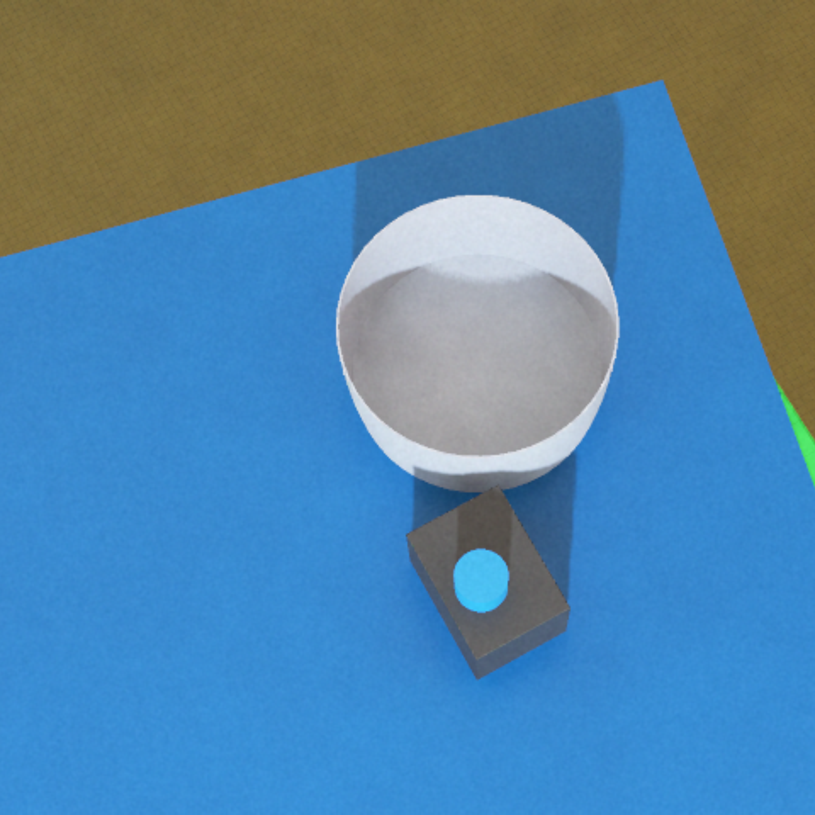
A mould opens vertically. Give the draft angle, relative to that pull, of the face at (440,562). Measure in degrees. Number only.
90

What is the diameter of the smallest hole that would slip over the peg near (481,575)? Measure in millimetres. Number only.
24

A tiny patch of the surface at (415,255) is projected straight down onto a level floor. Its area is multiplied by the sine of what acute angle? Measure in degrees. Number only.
4

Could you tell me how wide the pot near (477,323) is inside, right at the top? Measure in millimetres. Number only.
130

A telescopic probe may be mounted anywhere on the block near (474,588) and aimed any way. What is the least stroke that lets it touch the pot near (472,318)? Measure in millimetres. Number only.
8

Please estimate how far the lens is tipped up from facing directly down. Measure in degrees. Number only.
19

